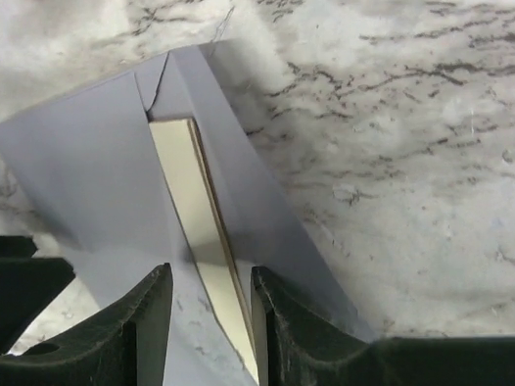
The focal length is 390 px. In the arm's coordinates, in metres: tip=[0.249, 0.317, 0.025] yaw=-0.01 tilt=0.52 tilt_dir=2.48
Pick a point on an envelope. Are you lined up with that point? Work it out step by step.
Envelope: at (79, 152)
Where the gripper would land: (221, 261)
Error right in the image ≈ -0.064 m
Error up in the image ≈ 0.038 m
Image right, in the arm's axes = (cos(yaw), sin(yaw)) = (cos(-0.01), sin(-0.01)) = (1.000, -0.010)
Image up, in the arm's axes = (-sin(yaw), cos(yaw)) = (0.010, 1.000)
Move = error right × image right + error up × image up = -0.064 × (1.000, -0.010) + 0.038 × (0.010, 1.000) = (-0.064, 0.039) m
Goal = tip + move = (0.249, 0.317) + (-0.064, 0.039) = (0.185, 0.356) m
Distance to move = √((-0.064)² + 0.039²) = 0.075 m
Lined up (within 0.02 m)? 0.075 ≥ 0.02, so no
